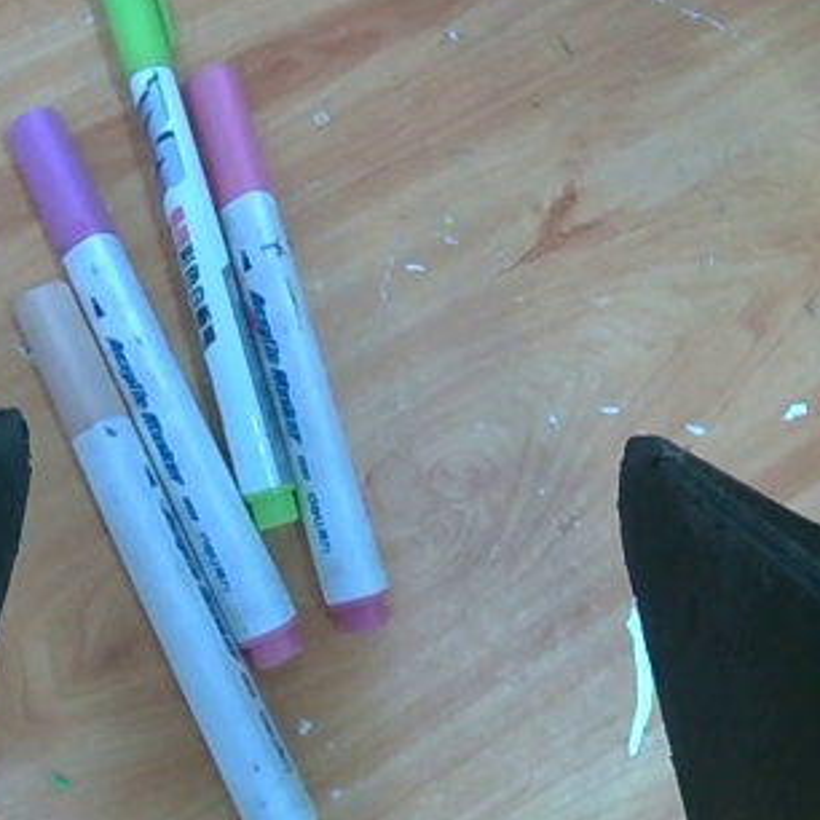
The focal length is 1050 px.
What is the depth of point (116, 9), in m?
0.227
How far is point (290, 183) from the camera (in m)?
0.235
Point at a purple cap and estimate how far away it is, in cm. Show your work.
Position in the image: (60, 186)
Endpoints: (26, 113), (85, 239)
Size in the image = √((85 - 26)² + (239 - 113)²) = 139 px
Physical size ≈ 3.0 cm
Distance from the camera = focal length · physical size / size in the image = 1050 · 3.0 / 139 = 22.7 cm
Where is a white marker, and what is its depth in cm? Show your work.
Position in the image: (336, 515)
Endpoints: (208, 71), (368, 630)
Size in the image = √((368 - 208)² + (630 - 71)²) = 581 px
Physical size ≈ 12.1 cm
Distance from the camera = focal length · physical size / size in the image = 1050 · 12.1 / 581 = 21.9 cm
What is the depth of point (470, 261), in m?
0.238
